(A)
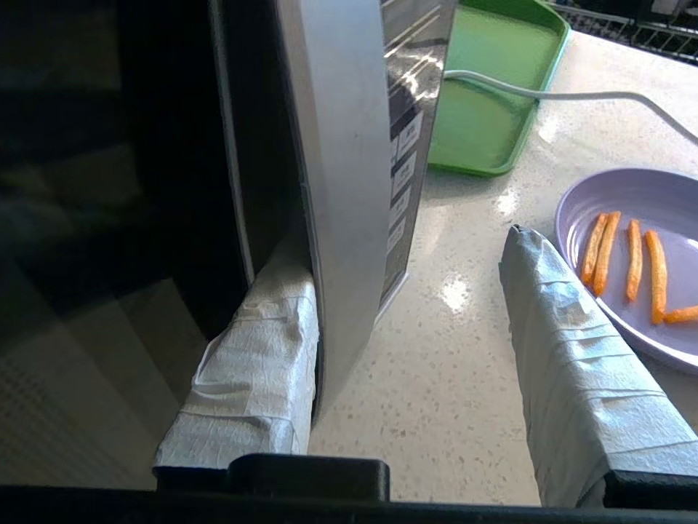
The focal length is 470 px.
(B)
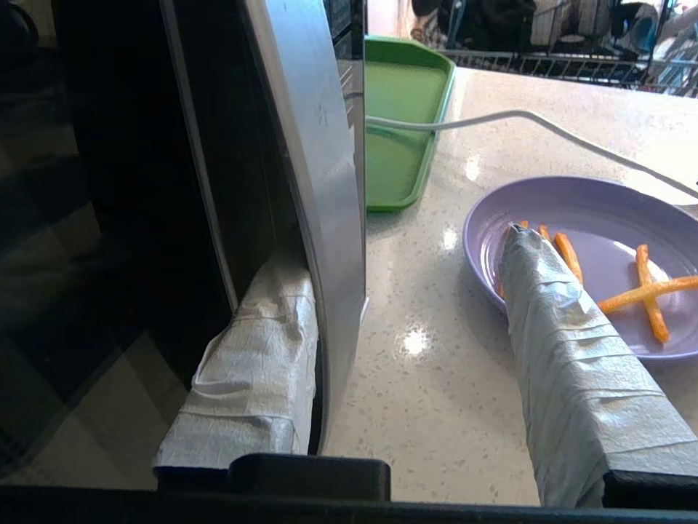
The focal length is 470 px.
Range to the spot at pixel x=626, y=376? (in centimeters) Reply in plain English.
The spot at pixel x=626, y=376 appears at a camera distance of 8cm.
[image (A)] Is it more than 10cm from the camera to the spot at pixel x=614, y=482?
No
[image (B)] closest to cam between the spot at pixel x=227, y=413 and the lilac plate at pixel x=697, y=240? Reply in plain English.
Between the lilac plate at pixel x=697, y=240 and the spot at pixel x=227, y=413, the nearer to the camera turns out to be the spot at pixel x=227, y=413.
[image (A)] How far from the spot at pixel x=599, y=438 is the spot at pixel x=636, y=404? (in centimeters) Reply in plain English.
The Euclidean distance from the spot at pixel x=636, y=404 to the spot at pixel x=599, y=438 measures 1cm.
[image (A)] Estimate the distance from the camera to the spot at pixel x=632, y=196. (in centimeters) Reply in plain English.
The z-distance from the camera to the spot at pixel x=632, y=196 is 38cm.
